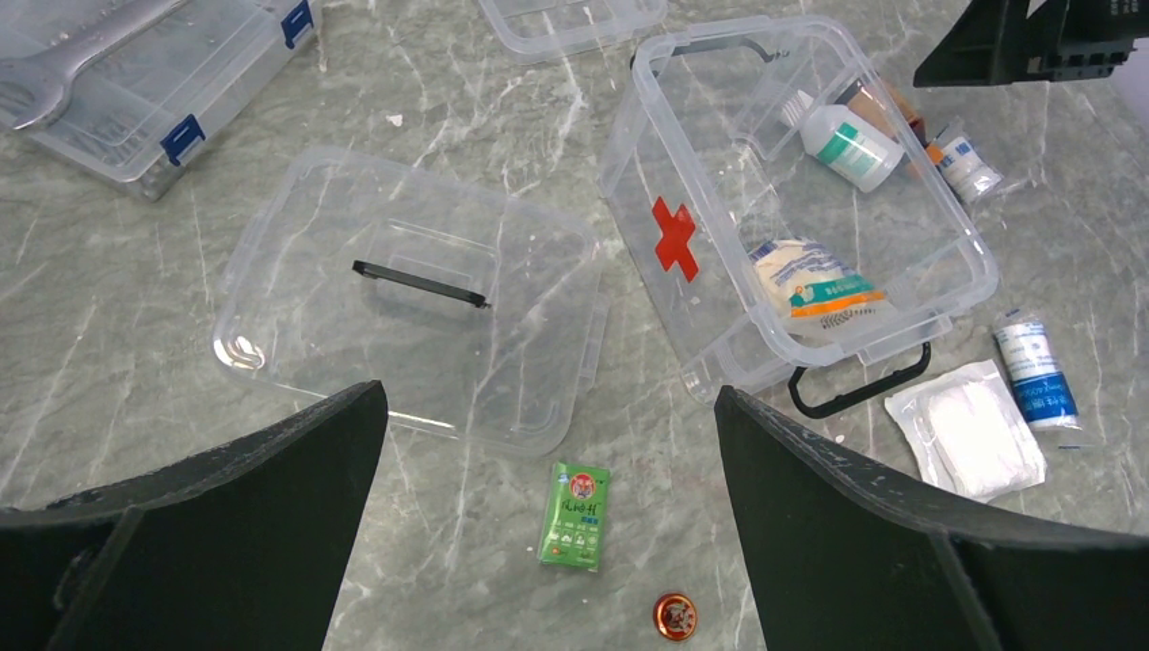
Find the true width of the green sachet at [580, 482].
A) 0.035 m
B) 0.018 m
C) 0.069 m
A
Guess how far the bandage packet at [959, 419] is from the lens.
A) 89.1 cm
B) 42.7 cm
B
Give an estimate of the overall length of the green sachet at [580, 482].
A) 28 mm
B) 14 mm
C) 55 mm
C
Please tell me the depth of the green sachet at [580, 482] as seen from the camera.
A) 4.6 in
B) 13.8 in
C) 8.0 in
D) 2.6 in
B
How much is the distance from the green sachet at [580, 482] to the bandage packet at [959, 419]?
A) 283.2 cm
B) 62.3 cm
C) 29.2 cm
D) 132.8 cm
C
